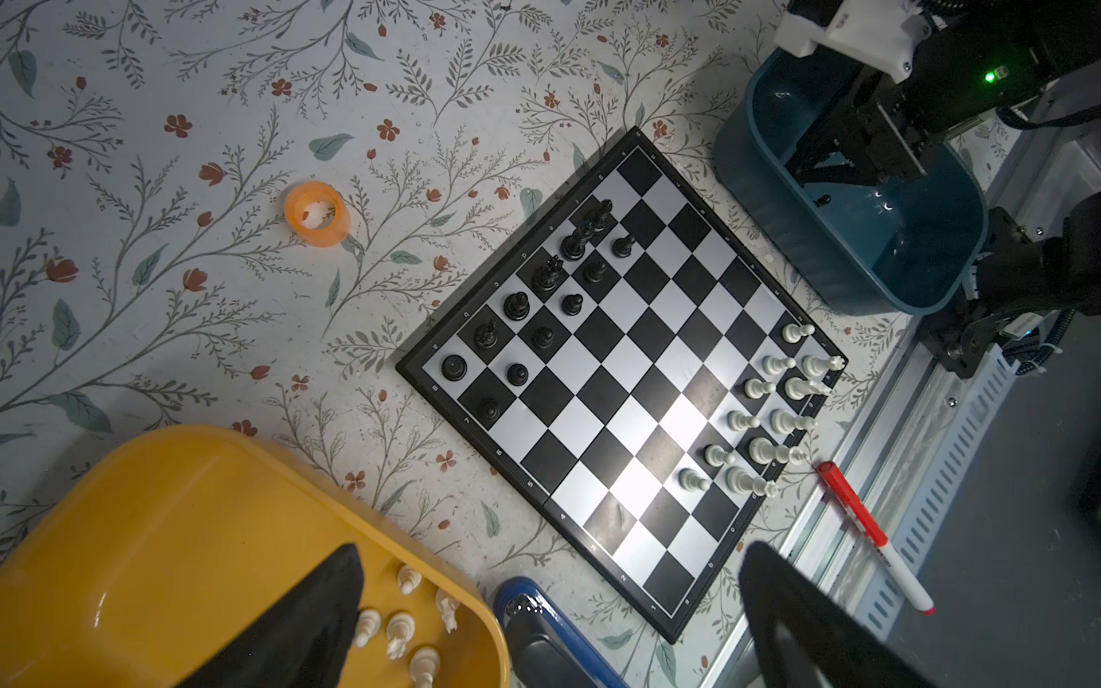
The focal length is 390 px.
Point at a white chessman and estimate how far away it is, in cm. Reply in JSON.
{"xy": [743, 483], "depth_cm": 30.6}
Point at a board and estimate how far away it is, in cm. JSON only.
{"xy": [613, 417], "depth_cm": 30.3}
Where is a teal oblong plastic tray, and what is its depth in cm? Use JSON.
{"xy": [885, 249], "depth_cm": 40.3}
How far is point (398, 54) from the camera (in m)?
0.321
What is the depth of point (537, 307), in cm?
30.1
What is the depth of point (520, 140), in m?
0.335
